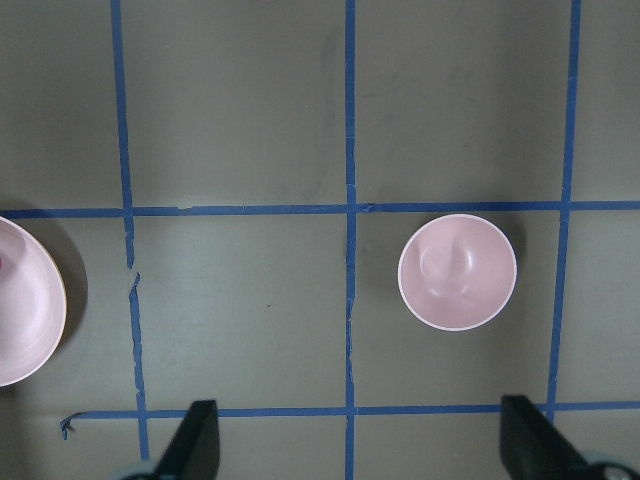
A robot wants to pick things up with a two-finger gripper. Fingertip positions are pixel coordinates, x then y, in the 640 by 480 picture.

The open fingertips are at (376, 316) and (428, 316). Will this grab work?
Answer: No

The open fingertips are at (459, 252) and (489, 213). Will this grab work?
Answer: Yes

